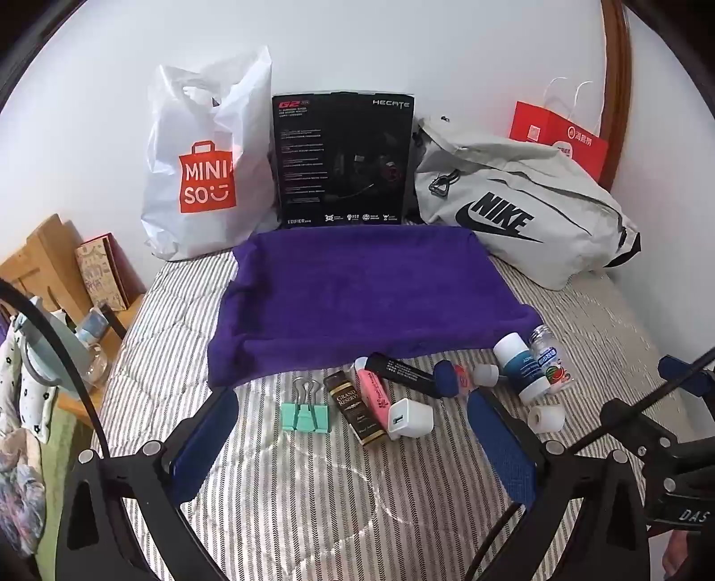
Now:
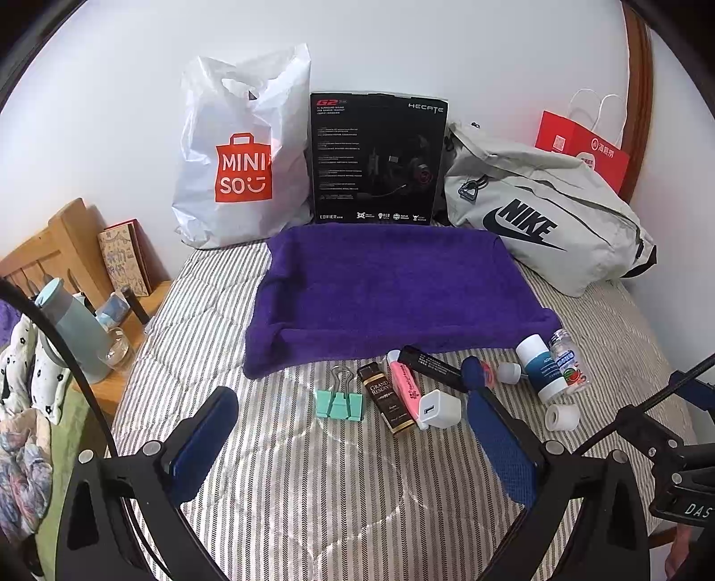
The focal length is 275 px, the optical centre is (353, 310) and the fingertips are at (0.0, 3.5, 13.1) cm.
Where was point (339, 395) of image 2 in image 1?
[304, 407]
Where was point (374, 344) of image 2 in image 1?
[344, 351]
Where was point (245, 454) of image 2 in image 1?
[215, 469]
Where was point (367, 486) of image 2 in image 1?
[337, 500]
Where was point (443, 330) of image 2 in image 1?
[416, 333]
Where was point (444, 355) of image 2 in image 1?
[416, 360]
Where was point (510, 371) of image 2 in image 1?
[487, 373]
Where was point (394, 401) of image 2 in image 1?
[362, 411]
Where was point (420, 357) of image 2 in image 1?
[388, 364]
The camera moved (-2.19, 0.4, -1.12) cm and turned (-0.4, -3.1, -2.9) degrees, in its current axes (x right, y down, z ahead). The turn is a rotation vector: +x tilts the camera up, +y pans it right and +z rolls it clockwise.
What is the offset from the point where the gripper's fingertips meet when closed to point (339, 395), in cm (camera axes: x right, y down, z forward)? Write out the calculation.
Same point in image 1: (304, 407)
Lens distortion: too large to triangulate
Depth ≈ 24.0 cm
Right of the camera ≈ -1.2 cm
Down from the camera ≈ 7.7 cm
From the fingertips = (right, down, depth) - fingertips = (-1.2, 7.7, 24.0) - (0.0, 3.5, 13.1) = (-1.2, 4.2, 10.9) cm
If I closed now, would that point be between the fingertips? no
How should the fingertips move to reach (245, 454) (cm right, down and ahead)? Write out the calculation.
Same point in image 1: (215, 469)
Lens distortion: too large to triangulate
Depth ≈ 21.1 cm
Right of the camera ≈ -9.8 cm
Down from the camera ≈ 13.1 cm
From the fingertips = (right, down, depth) - fingertips = (-9.8, 13.1, 21.1) - (0.0, 3.5, 13.1) = (-9.8, 9.6, 8.0) cm
If I closed now, would that point be between the fingertips? no
